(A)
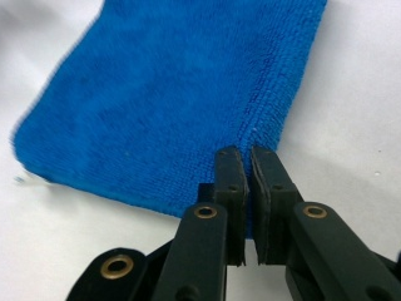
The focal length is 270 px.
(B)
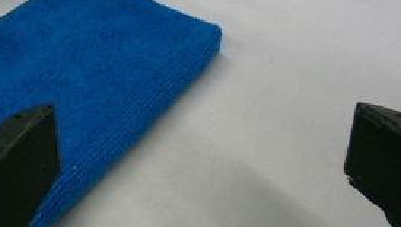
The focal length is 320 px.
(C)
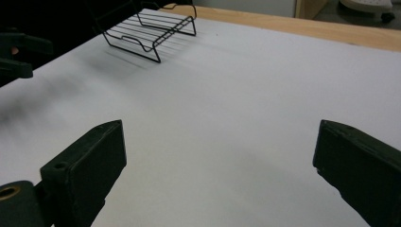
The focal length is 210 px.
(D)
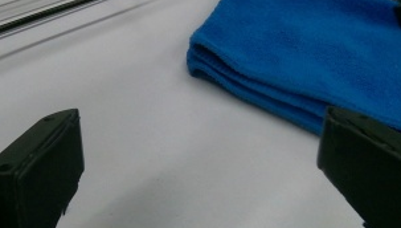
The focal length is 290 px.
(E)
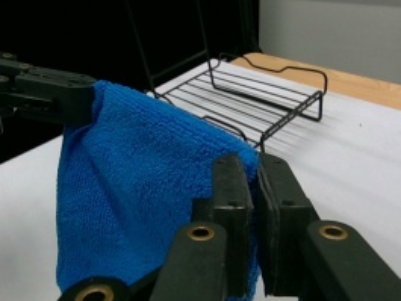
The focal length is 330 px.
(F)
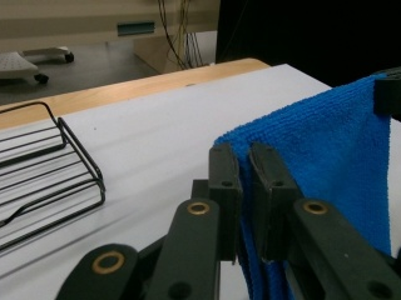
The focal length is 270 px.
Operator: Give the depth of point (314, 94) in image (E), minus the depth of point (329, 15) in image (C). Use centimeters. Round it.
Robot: -113 centimetres
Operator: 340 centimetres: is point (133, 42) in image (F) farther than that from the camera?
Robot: no
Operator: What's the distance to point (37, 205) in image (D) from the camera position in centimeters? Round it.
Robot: 6 centimetres
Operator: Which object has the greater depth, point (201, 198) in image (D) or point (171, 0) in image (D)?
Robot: point (171, 0) in image (D)
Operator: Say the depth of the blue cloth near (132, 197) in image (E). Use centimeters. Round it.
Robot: 17 centimetres
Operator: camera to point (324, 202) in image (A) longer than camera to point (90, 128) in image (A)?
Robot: no
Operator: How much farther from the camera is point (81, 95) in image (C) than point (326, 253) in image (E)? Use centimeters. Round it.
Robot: 32 centimetres
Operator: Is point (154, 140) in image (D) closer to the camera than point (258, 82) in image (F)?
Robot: yes
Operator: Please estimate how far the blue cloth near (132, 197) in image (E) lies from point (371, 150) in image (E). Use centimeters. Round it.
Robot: 28 centimetres
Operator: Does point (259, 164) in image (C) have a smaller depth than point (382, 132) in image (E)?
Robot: yes
